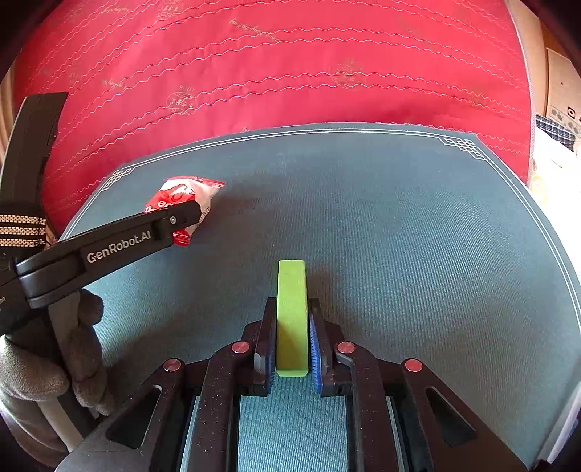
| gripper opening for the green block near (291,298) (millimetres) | 14 |
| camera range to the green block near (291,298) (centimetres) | 10.7 |
